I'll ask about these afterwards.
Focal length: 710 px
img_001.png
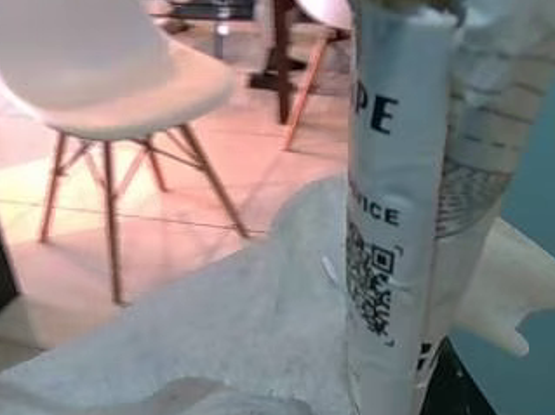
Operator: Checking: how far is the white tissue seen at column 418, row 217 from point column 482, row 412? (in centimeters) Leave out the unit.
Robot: 2.9
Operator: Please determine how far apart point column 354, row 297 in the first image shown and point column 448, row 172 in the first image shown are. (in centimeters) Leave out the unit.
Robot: 1.4
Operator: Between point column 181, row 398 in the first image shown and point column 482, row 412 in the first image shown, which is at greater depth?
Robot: point column 181, row 398 in the first image shown
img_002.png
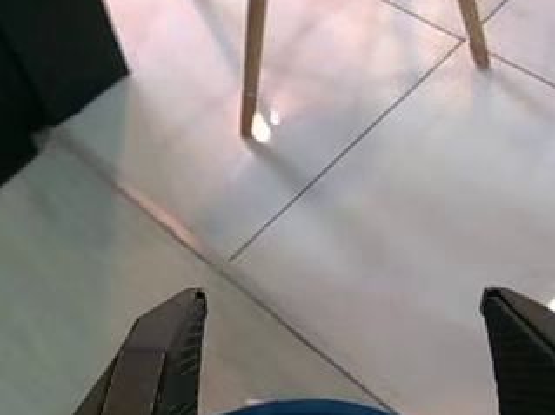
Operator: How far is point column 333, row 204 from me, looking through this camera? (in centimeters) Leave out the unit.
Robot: 90.6
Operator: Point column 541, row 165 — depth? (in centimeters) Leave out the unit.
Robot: 90.9
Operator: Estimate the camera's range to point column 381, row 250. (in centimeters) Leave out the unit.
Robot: 86.1
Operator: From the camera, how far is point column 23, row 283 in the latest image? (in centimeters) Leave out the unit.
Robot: 87.1
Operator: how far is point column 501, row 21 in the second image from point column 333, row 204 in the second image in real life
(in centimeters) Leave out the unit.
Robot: 40.9
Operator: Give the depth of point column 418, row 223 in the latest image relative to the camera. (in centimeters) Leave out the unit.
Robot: 87.8
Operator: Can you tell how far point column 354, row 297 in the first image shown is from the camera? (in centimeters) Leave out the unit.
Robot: 6.4
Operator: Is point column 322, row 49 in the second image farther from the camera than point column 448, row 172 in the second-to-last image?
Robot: Yes
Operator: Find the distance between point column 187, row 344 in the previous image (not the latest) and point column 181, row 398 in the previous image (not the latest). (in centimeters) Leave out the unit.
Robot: 0.9
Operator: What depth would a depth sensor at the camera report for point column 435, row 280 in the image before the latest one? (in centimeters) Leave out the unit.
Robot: 6.1
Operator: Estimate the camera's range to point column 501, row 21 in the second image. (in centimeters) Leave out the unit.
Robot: 106.0
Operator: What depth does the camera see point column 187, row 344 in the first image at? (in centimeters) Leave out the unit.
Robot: 10.3
